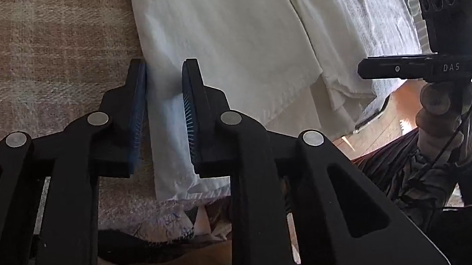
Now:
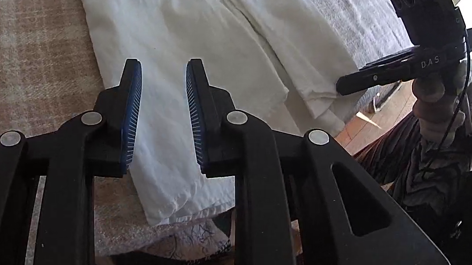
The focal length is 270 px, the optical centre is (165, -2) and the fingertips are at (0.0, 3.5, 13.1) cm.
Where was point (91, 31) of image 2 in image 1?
out of view
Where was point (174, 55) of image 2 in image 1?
[215, 7]
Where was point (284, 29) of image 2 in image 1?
[316, 14]
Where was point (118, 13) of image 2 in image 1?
out of view
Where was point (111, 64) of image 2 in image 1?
out of view
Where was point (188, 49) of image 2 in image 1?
[229, 5]
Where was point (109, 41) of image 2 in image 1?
out of view
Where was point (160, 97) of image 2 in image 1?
[196, 48]
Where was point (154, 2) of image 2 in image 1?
out of view
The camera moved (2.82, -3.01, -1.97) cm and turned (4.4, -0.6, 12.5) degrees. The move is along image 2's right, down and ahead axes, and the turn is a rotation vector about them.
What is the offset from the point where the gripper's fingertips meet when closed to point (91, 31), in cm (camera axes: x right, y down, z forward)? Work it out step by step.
Match in image 1: out of view, so can't triangulate
Depth by eye ≈ 18.9 cm
Right of the camera ≈ -5.3 cm
Down from the camera ≈ 2.4 cm
From the fingertips = (right, down, depth) - fingertips = (-5.3, 2.4, 18.9) - (0.0, 3.5, 13.1) = (-5.3, -1.1, 5.8) cm
Would the fingertips close on that exact spot? no
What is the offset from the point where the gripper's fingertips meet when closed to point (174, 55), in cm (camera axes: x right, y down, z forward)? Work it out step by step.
Match in image 1: (215, 7)
Lens distortion: small
With the camera's turn undone = (215, 7) rotated by (-4.4, 0.6, -12.5) degrees = (221, 16)
Parallax in x = 221 - 174 = 47 px
Pixels from centre = 221 - 165 = 56 px
Depth = (focal length · move right - pixels from centre · move ahead) / parallax = (270 · 2.82 - 56 · (-1.97)) / 47 = (761.4 - (-110.32)) / 47 = 871.72 / 47 = 18.5 cm
Right of the camera = (x - centre x) · depth / focal length = (174 - 165) · 18.5 / 270 = 0.6 cm
Down from the camera = (y - centre y) · depth / focal length = (55 - (-2)) · 18.5 / 270 = 3.9 cm
From the fingertips = (right, down, depth) - fingertips = (0.6, 3.9, 18.5) - (0.0, 3.5, 13.1) = (0.6, 0.4, 5.4) cm
Would the fingertips close on that exact spot? no
